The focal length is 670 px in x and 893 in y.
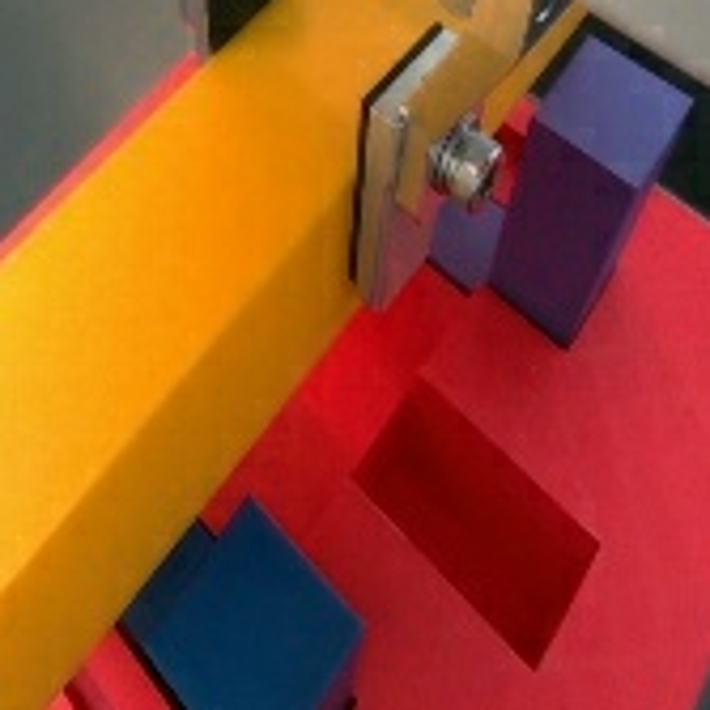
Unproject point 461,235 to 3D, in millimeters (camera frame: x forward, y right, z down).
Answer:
(242, 37, -32)

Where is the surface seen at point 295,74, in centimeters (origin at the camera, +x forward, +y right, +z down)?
(12.8, -1.2, -4.1)

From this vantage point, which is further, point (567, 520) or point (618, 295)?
point (618, 295)

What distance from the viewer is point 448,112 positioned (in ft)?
0.36

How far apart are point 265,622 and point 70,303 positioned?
0.06 meters

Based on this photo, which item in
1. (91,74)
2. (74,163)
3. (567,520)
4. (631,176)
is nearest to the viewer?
(631,176)

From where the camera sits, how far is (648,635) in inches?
7.17

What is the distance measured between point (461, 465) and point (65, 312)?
0.481 ft

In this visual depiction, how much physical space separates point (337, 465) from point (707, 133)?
198 millimetres

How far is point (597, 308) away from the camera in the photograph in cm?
22.1

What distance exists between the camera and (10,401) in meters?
0.10

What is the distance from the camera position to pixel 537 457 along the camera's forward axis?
20.0 cm

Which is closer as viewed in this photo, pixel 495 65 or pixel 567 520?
pixel 495 65

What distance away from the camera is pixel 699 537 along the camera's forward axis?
0.634ft

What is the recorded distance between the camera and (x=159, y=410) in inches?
3.90

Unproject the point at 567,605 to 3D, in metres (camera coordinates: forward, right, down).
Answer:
(0.188, 0.057, 0.051)

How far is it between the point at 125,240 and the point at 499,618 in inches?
6.47

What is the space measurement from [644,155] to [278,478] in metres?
0.12

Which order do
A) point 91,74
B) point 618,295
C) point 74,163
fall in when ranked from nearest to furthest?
point 618,295 → point 74,163 → point 91,74

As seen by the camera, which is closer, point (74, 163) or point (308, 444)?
point (308, 444)

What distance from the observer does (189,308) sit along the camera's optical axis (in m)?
0.10

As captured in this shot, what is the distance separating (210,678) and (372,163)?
7.5cm

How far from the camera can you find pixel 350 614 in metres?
0.13
